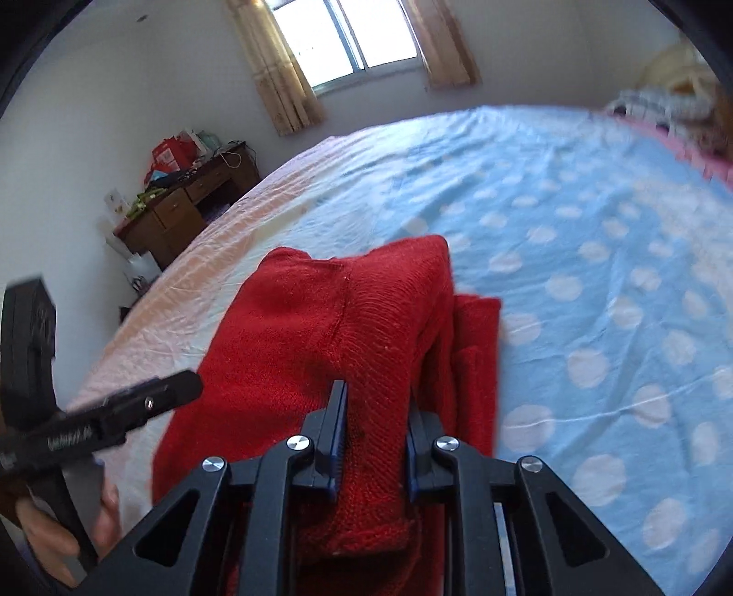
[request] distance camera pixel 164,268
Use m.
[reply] approximately 1.43m
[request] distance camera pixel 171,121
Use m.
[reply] approximately 1.50m
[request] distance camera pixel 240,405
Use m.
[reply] approximately 0.13m
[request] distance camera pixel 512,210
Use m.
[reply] approximately 0.25m
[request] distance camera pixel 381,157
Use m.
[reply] approximately 0.53m
